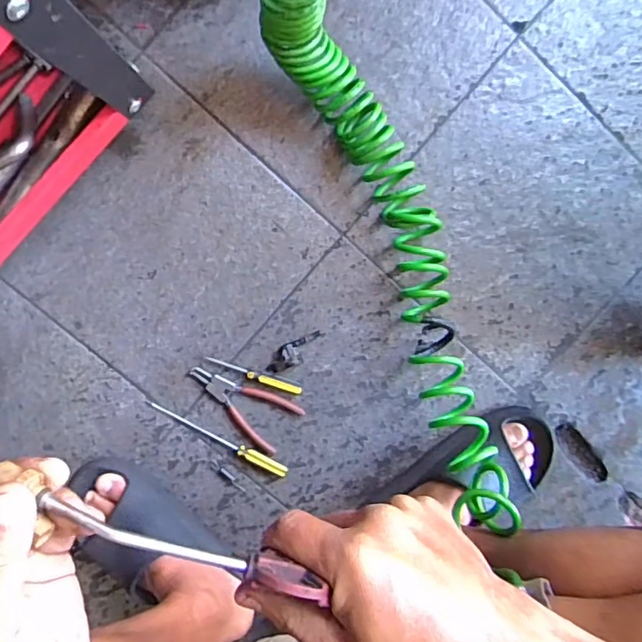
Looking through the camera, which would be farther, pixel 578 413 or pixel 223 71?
pixel 578 413

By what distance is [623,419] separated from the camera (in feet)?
2.321

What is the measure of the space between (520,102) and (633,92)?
0.435ft

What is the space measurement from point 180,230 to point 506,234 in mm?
379

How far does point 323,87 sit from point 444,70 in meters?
0.156

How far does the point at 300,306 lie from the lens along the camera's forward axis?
2.185ft

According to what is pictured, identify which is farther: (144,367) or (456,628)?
(144,367)

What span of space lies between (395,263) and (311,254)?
100mm

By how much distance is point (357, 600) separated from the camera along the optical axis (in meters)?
0.256

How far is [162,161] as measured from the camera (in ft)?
2.089

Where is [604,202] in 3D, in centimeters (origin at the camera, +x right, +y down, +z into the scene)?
(33.6, -14.0, 66.9)

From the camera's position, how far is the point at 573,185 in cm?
66.6

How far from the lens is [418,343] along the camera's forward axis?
0.653 metres

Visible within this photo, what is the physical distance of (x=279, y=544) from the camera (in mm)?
287

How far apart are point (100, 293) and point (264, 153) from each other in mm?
248

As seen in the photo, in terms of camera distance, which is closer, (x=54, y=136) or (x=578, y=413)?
(x=54, y=136)

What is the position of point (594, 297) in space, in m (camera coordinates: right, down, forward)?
(0.328, -0.028, 0.677)

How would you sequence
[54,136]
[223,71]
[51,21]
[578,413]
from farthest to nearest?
[578,413], [223,71], [54,136], [51,21]

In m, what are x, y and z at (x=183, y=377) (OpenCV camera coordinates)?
(-0.163, 0.067, 0.670)

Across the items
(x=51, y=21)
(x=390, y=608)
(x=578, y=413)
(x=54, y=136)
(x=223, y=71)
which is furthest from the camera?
(x=578, y=413)

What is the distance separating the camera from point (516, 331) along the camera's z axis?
2.235 ft

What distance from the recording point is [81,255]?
0.644 m

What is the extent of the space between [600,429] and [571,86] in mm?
415
